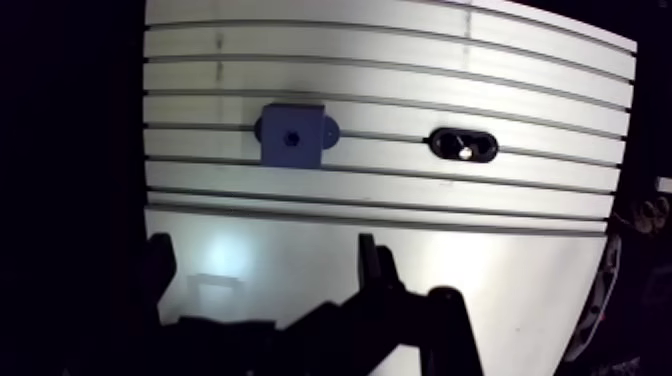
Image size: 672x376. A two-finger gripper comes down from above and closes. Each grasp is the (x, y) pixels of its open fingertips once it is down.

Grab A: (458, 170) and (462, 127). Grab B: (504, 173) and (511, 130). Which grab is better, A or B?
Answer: A

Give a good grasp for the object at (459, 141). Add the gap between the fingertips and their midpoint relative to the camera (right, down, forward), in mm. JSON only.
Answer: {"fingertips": [[458, 171], [470, 127]], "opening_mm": 65, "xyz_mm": [185, -68, 510]}

